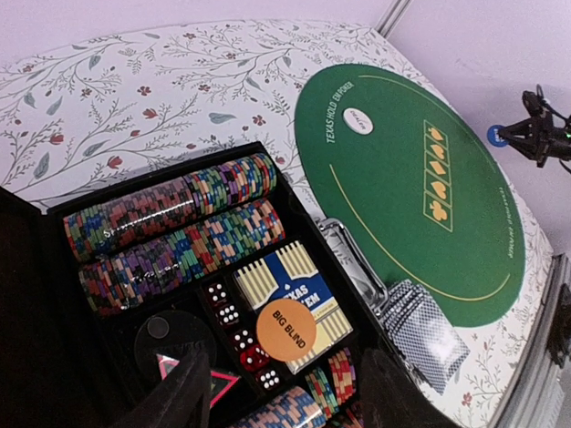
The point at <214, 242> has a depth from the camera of 8.7 in.
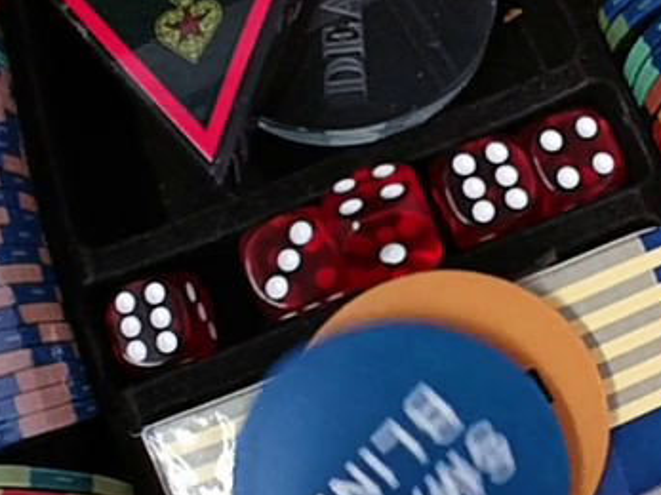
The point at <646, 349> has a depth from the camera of 3.5 in.
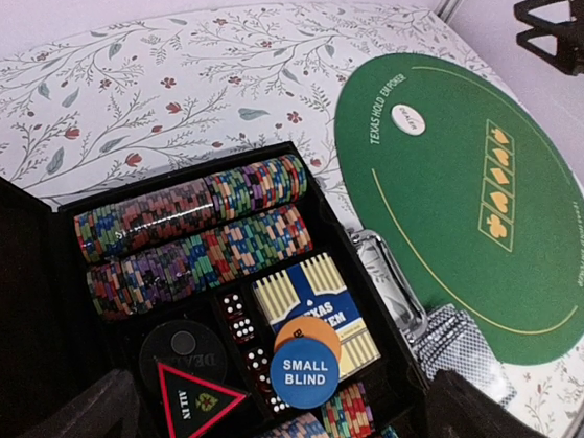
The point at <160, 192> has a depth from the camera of 9.5 in.
